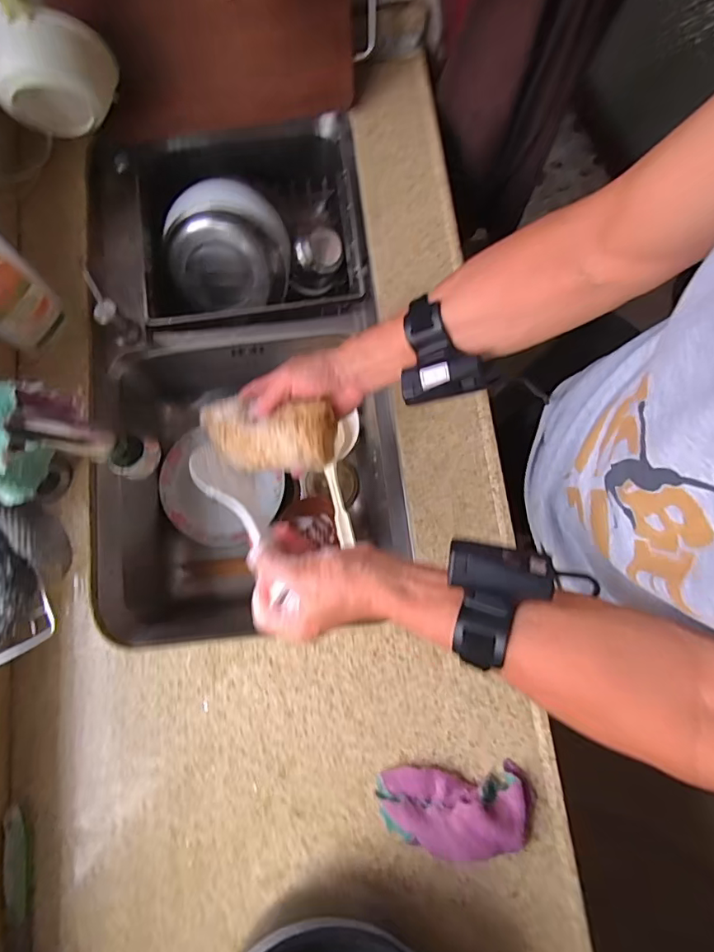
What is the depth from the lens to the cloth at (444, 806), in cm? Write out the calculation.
Edge pixels: (379, 810), (532, 806)
Physical span across the view ~ 15.6 cm
Apparent span = sqrt((532 - 379)**2 + (810 - 806)**2) = 153 px
Focal length ~ 510 px
Distance from the camera = focal length * physical span / apparent span = 510 * 15.6 / 153 = 52.0 cm
